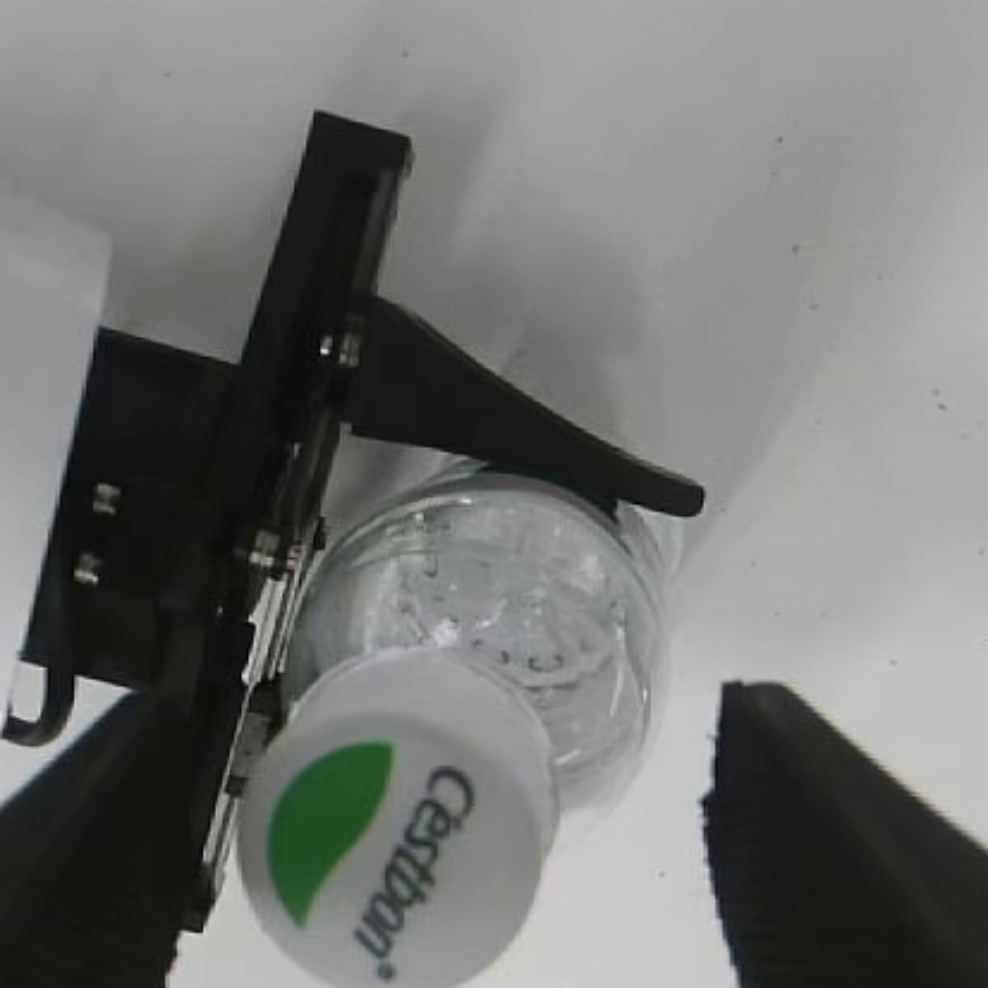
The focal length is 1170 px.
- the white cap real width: 1.3 in.
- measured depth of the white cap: 4.9 in.
